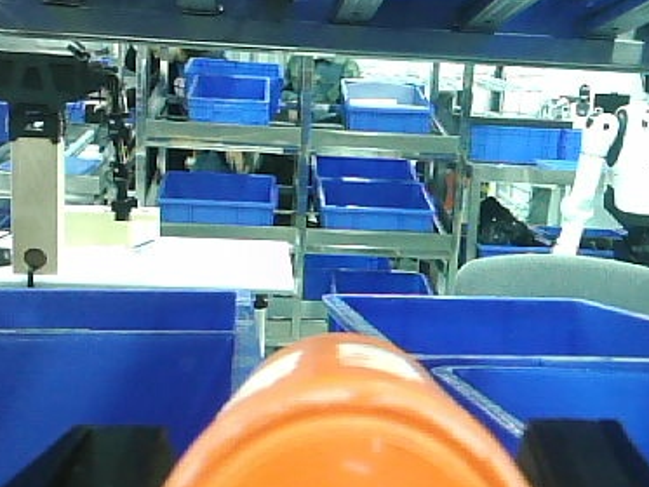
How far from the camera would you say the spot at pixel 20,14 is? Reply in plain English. The depth of the spot at pixel 20,14 is 34.7 inches.
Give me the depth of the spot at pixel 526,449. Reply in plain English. The spot at pixel 526,449 appears at a camera distance of 4.5 inches.
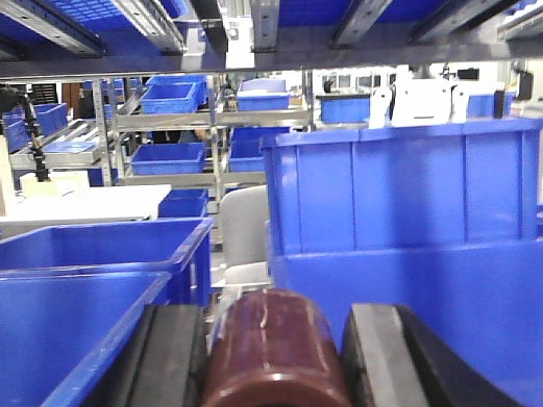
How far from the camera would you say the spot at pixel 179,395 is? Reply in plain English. The depth of the spot at pixel 179,395 is 3.4 inches.
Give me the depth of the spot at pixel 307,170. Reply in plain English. The spot at pixel 307,170 appears at a camera distance of 24.0 inches.
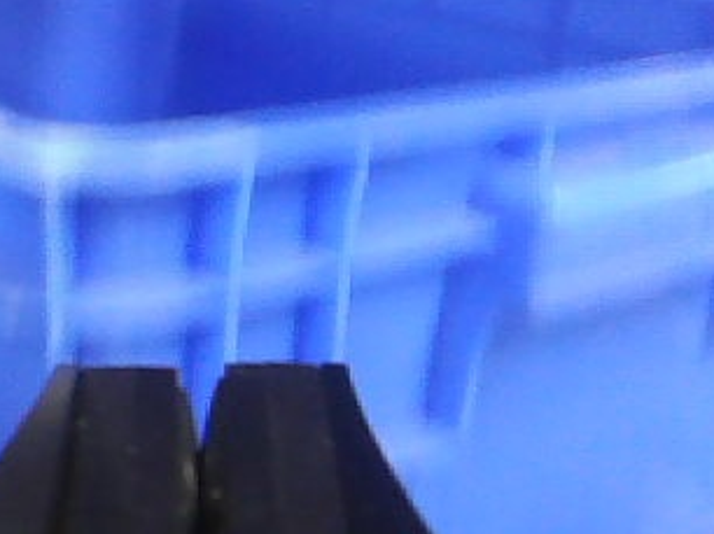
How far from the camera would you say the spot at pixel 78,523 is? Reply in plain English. The depth of the spot at pixel 78,523 is 3.6 inches.
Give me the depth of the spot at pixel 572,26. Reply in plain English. The spot at pixel 572,26 appears at a camera distance of 18.0 inches.
